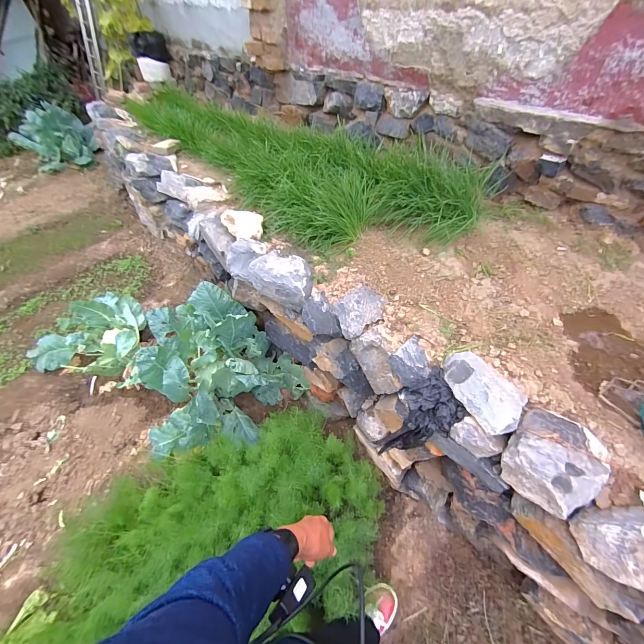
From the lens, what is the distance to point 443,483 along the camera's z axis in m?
1.060

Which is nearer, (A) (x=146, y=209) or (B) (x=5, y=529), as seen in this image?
(B) (x=5, y=529)

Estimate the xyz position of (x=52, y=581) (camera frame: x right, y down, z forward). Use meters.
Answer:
(-0.894, 0.860, 1.058)

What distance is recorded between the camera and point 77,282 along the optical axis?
2.016 metres

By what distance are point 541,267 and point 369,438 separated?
2.811ft

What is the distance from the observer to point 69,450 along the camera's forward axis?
54.57 inches

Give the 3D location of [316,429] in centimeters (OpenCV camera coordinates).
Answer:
(-2.1, 40.6, 120.4)

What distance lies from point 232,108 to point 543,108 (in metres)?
1.811

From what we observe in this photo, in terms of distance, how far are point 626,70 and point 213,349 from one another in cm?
164.9

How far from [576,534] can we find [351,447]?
28.65 inches

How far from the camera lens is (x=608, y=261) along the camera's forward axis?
43.33 inches

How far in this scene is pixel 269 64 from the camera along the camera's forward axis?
1778 millimetres

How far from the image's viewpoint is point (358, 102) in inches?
62.74

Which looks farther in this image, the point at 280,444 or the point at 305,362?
the point at 305,362

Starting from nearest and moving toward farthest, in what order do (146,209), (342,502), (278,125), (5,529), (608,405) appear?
(608,405) < (342,502) < (5,529) < (278,125) < (146,209)

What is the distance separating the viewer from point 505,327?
3.284ft

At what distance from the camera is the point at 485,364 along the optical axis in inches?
33.02

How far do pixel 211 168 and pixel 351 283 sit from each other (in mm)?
1187

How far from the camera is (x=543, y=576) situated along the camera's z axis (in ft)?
2.821

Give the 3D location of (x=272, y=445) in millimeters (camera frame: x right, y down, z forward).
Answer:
(-176, 443, 1141)

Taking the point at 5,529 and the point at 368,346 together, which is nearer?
the point at 368,346

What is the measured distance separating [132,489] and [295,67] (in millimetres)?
2153

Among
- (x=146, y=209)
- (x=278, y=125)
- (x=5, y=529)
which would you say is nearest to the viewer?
(x=5, y=529)
